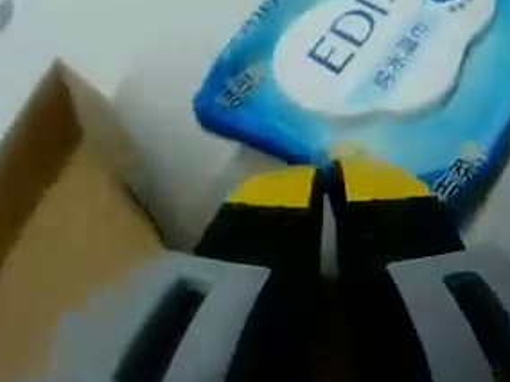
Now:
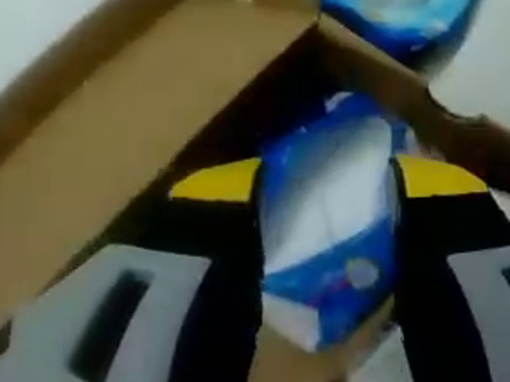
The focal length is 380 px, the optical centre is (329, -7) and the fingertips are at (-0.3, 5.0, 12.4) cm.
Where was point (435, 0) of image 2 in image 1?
[461, 102]
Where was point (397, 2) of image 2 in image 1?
[390, 122]
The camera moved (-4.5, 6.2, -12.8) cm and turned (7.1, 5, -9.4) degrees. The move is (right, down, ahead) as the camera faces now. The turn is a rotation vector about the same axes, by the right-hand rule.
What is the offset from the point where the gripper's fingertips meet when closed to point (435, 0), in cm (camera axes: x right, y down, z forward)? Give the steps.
Match in image 1: (461, 102)
Lens distortion: noticeable, but triangulation still works here
Corrected for the turn = (461, 102) rotated by (-7.1, -5, 9.4) degrees = (407, 170)
Disparity in y = 170 - 0 = 170 px
Pixels from centre = 170 - (-7) = 177 px
Depth = (focal length × move down - pixels from centre × move ahead) / disparity = (380 × 6.2 - 177 × (-12.8)) / 170 = (2356 - (-2265.6)) / 170 = 4621.6 / 170 = 27.2 cm
Right of the camera ≈ 7.8 cm
Down from the camera ≈ 0.6 cm
Offset = (right, down, depth) - fingertips = (7.8, 0.6, 27.2) - (-0.3, 5.0, 12.4) = (8.1, -4.4, 14.8) cm
Between the fingers? no
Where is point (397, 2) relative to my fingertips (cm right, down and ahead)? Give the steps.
Match in image 1: (390, 122)
Lens distortion: small
Corrected for the turn = (390, 122) rotated by (-7.1, -5, 9.4) degrees = (332, 182)
Disparity in y = 182 - 2 = 180 px
Pixels from centre = 182 - (-7) = 189 px
Depth = (focal length × move down - pixels from centre × move ahead) / disparity = (380 × 6.2 - 189 × (-12.8)) / 180 = (2356 - (-2419.2)) / 180 = 4775.2 / 180 = 26.5 cm
Right of the camera ≈ 4.9 cm
Down from the camera ≈ 0.7 cm
Offset = (right, down, depth) - fingertips = (4.9, 0.7, 26.5) - (-0.3, 5.0, 12.4) = (5.2, -4.3, 14.1) cm
Between the fingers? no
